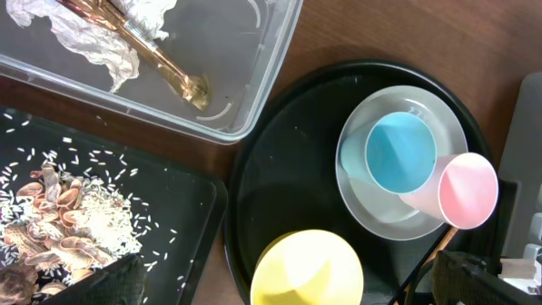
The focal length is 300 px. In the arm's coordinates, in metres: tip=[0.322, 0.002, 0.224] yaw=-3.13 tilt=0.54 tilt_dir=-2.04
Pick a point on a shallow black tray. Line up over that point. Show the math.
Shallow black tray: pixel (285, 196)
Spot straight below the gripper: (233, 198)
Offset right in the image ~ 0.059 m
Offset up in the image ~ 0.000 m
Image right, in the arm's axes = (cos(yaw), sin(yaw)) = (cos(-3.13), sin(-3.13)) = (-1.000, -0.012)
Image up, in the arm's axes = (-sin(yaw), cos(yaw)) = (0.012, -1.000)
Move = offset right * image right + offset up * image up = 0.059 * (-1.000, -0.012) + 0.000 * (0.012, -1.000) = (-0.059, -0.001) m
Target = tip + move = (0.322, 0.002) + (-0.059, -0.001) = (0.263, 0.001) m
Distance to move = sqrt((-0.059)**2 + (-0.001)**2) = 0.059 m
Lined up to begin with (within 0.02 m)? 0.059 >= 0.02, so no
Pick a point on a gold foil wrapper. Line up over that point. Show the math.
Gold foil wrapper: pixel (107, 21)
Spot straight below the gripper: (233, 198)
Offset right in the image ~ -0.112 m
Offset up in the image ~ 0.156 m
Image right, in the arm's axes = (cos(yaw), sin(yaw)) = (cos(-3.13), sin(-3.13)) = (-1.000, -0.012)
Image up, in the arm's axes = (-sin(yaw), cos(yaw)) = (0.012, -1.000)
Move = offset right * image right + offset up * image up = -0.112 * (-1.000, -0.012) + 0.156 * (0.012, -1.000) = (0.114, -0.155) m
Target = tip + move = (0.322, 0.002) + (0.114, -0.155) = (0.436, -0.153) m
Distance to move = sqrt(0.114**2 + (-0.155)**2) = 0.192 m
Lined up to begin with (within 0.02 m)? 0.192 >= 0.02, so no
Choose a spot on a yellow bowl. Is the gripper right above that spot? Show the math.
Yellow bowl: pixel (307, 280)
Spot straight below the gripper: (233, 198)
Offset right in the image ~ 0.086 m
Offset up in the image ~ -0.098 m
Image right, in the arm's axes = (cos(yaw), sin(yaw)) = (cos(-3.13), sin(-3.13)) = (-1.000, -0.012)
Image up, in the arm's axes = (-sin(yaw), cos(yaw)) = (0.012, -1.000)
Move = offset right * image right + offset up * image up = 0.086 * (-1.000, -0.012) + (-0.098) * (0.012, -1.000) = (-0.087, 0.097) m
Target = tip + move = (0.322, 0.002) + (-0.087, 0.097) = (0.235, 0.099) m
Distance to move = sqrt((-0.087)**2 + 0.097**2) = 0.130 m
Lined up (within 0.02 m)? 0.130 >= 0.02, so no
